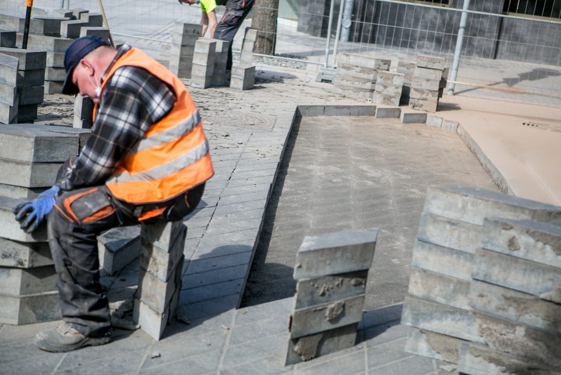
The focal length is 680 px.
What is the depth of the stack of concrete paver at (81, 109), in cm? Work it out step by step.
Opposite edges: (84, 96), (81, 128)
Physical span ~ 30.9 cm
Apparent span = sqrt((84 - 81)**2 + (128 - 96)**2) = 32 px
Distance from the camera = focal length * physical span / apparent span = 680 * 30.9 / 32 = 656.6 cm
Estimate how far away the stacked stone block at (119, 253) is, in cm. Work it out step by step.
Opposite edges: (115, 228), (115, 274)
Physical span ~ 30.9 cm
Apparent span = 274 - 228 = 46 px
Distance from the camera = focal length * physical span / apparent span = 680 * 30.9 / 46 = 456.8 cm
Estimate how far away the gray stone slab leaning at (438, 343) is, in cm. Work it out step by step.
Opposite edges: (406, 339), (459, 351)
Physical span ~ 30.6 cm
Apparent span = sqrt((459 - 406)**2 + (351 - 339)**2) = 54 px
Distance from the camera = focal length * physical span / apparent span = 680 * 30.6 / 54 = 385.3 cm
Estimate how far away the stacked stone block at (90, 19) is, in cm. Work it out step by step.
Opposite edges: (80, 19), (102, 20)
Physical span ~ 38.5 cm
Apparent span = sqrt((102 - 80)**2 + (20 - 19)**2) = 22 px
Distance from the camera = focal length * physical span / apparent span = 680 * 38.5 / 22 = 1190.0 cm
